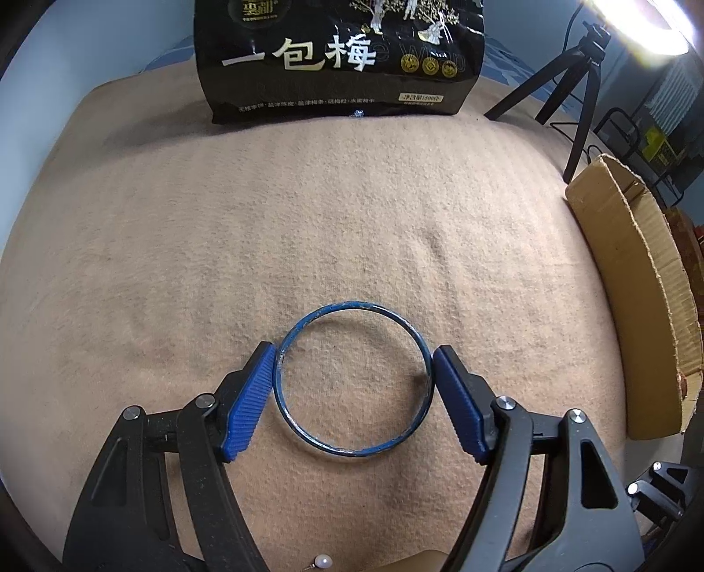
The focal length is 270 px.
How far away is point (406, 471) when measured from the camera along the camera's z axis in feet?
0.333

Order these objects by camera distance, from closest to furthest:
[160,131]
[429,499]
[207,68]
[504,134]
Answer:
[429,499] → [207,68] → [160,131] → [504,134]

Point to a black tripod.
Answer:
(587,105)

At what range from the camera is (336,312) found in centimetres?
13.1

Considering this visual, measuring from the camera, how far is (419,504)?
94 mm

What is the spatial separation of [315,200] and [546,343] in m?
0.171

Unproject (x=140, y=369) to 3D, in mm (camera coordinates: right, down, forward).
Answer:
(-110, 48, 103)

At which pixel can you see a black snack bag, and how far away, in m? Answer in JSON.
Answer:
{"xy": [339, 57], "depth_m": 0.150}

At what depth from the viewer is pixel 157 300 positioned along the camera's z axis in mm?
119

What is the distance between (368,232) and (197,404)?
121 mm

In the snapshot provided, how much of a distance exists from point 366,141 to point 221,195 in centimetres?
11.2

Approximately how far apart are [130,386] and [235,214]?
11.6cm

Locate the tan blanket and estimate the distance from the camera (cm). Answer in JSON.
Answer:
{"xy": [307, 211], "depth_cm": 15.3}

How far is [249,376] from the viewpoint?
88 millimetres

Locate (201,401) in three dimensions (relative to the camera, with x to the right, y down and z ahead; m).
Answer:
(-0.049, 0.040, 0.072)

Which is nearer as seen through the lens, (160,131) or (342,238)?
(342,238)

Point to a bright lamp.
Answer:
[650, 31]

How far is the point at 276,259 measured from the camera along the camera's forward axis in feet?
0.452

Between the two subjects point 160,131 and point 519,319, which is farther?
point 160,131

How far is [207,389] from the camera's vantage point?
0.106 m

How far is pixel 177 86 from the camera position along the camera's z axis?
0.679 ft
